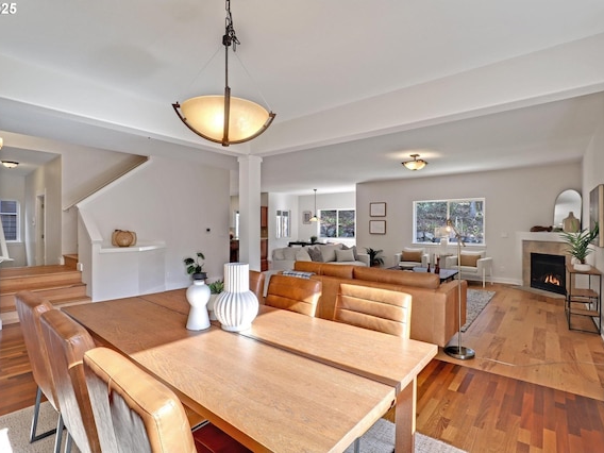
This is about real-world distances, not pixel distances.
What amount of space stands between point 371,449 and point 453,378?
49.6 inches

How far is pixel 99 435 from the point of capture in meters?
1.01

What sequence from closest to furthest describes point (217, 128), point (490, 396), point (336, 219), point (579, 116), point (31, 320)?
point (31, 320) < point (217, 128) < point (490, 396) < point (579, 116) < point (336, 219)

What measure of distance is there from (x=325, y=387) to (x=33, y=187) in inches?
366

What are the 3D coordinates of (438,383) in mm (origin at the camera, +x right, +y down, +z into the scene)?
(1139, 1306, 2663)

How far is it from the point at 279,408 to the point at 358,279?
110 inches

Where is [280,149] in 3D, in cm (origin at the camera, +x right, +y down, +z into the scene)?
(-29, -104, 434)

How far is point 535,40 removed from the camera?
2.31 metres

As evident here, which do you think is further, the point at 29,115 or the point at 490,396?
the point at 29,115

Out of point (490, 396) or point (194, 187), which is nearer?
point (490, 396)

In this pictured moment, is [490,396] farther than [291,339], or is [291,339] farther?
[490,396]

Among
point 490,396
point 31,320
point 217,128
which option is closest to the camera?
point 31,320

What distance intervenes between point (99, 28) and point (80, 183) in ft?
16.6

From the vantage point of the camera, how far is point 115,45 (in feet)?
8.18

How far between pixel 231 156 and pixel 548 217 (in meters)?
6.45

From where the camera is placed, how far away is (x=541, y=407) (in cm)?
228

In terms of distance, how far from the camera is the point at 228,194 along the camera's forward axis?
7.47 metres

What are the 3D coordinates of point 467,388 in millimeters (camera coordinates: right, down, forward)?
(1333, 1306, 2571)

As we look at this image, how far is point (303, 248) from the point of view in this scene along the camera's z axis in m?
7.40

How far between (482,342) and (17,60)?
525 centimetres

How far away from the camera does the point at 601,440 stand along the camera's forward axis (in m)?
1.93

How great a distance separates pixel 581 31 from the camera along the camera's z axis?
2.19 metres

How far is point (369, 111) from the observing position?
11.1ft
